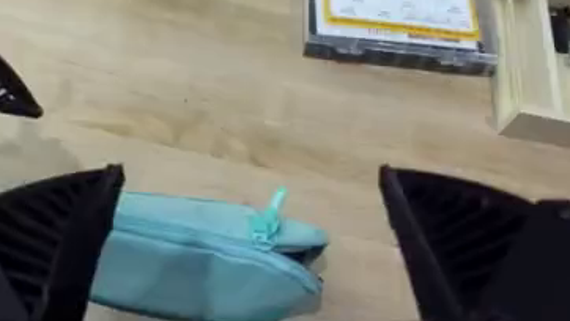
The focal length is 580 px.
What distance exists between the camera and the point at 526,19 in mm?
620

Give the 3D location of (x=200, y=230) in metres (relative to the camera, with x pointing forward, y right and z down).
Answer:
(0.391, -0.057, 0.047)

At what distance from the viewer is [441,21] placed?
58.3 cm

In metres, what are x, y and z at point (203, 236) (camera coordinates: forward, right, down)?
(0.385, -0.054, 0.051)

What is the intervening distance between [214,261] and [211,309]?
47mm

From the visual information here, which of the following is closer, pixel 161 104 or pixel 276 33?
pixel 161 104

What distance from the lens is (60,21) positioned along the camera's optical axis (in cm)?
55.0

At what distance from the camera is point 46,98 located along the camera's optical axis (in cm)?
50.8

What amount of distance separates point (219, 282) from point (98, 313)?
0.11 m

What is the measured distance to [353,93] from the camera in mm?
570

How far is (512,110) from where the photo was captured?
560 mm

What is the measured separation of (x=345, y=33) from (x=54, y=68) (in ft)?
0.91

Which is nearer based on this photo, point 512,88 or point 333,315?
point 333,315

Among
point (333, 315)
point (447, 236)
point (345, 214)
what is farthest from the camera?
point (345, 214)

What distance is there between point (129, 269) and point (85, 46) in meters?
0.25

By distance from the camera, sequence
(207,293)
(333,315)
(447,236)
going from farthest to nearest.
(333,315), (207,293), (447,236)

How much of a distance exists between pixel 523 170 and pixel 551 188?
0.095ft

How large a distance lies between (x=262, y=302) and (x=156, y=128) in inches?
7.64

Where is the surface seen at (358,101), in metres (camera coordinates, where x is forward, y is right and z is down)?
(0.567, 0.071, -0.058)

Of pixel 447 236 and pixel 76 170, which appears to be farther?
pixel 76 170

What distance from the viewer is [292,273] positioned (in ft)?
1.27

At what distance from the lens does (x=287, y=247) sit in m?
0.41

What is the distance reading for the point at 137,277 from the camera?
15.62 inches
